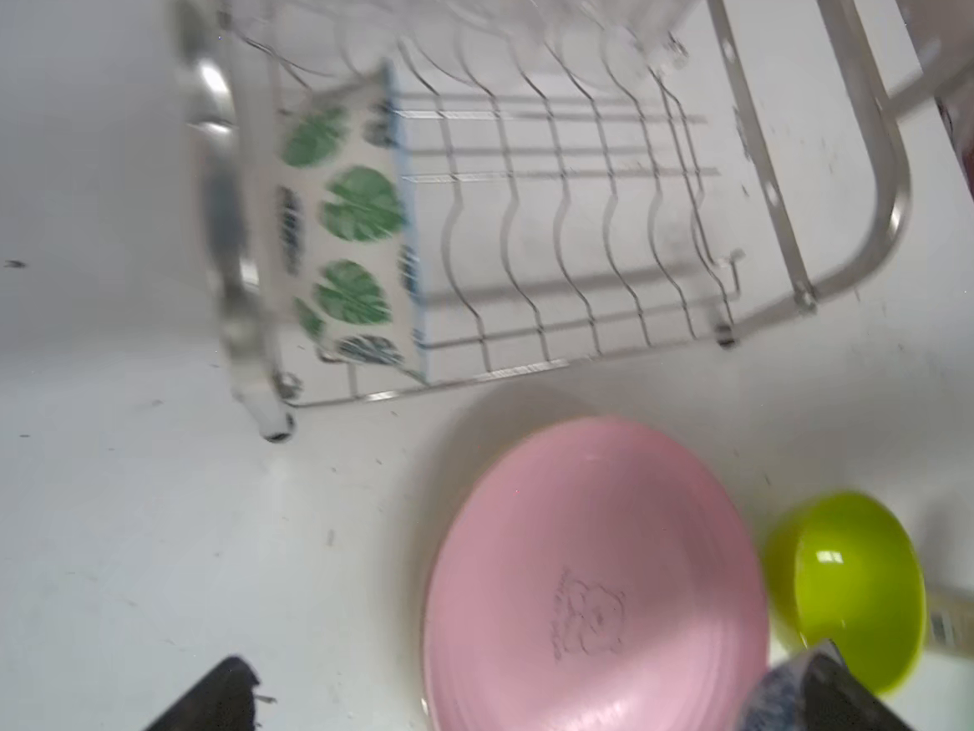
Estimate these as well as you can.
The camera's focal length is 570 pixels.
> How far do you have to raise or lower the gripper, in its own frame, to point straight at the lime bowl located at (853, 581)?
It's 0.209 meters down.
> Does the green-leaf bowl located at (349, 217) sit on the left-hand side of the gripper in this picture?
yes
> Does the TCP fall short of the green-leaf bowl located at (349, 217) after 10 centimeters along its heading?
yes
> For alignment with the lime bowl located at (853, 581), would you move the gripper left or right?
right
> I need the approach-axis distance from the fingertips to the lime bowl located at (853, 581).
Something like 0.214 meters.
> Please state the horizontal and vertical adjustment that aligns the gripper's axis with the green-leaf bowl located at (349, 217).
It's 0.055 meters left and 0.043 meters up.
